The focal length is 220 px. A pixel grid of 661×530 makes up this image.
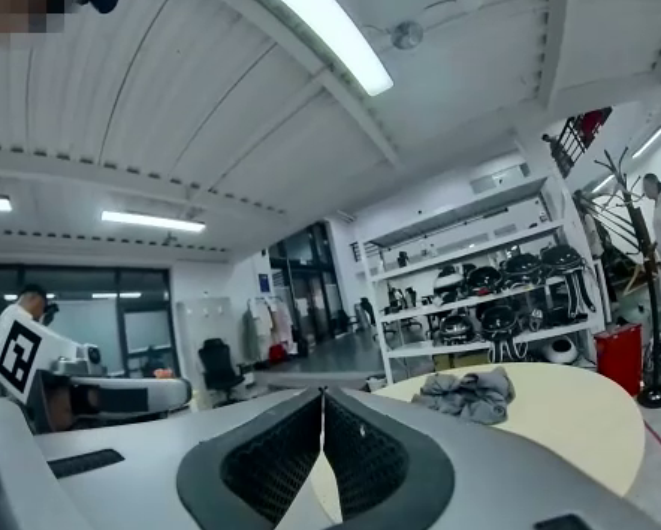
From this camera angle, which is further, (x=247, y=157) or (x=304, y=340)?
(x=304, y=340)

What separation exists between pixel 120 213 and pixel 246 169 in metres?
1.428

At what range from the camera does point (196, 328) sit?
10.546ft

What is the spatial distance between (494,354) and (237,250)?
14.807 ft

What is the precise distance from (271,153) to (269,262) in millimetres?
3713

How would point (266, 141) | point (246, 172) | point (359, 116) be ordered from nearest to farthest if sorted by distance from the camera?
point (359, 116) → point (266, 141) → point (246, 172)

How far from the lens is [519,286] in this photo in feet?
4.903

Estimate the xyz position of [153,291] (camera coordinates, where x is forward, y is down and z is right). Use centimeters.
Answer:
(342.4, 44.4, -325.2)

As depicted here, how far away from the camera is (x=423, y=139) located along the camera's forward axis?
2.457 meters

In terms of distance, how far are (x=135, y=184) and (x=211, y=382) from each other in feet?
8.999

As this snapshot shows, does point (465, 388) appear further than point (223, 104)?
No

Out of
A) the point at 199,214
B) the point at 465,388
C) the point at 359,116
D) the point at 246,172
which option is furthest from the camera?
the point at 199,214

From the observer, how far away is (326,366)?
3.707m

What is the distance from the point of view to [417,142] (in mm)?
2491

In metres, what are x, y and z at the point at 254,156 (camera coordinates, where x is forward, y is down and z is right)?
(2.180, -1.153, -0.782)

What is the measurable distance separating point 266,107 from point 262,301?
3.947 metres

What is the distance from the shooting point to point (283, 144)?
2126 millimetres

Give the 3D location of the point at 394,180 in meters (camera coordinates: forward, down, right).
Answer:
(2.818, -1.107, 0.832)

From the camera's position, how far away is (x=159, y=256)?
3404mm

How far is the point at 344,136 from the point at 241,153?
1.077m

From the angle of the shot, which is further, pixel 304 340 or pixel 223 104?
pixel 304 340

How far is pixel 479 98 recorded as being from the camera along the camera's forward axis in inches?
71.44

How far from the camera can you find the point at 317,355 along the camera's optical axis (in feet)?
15.758
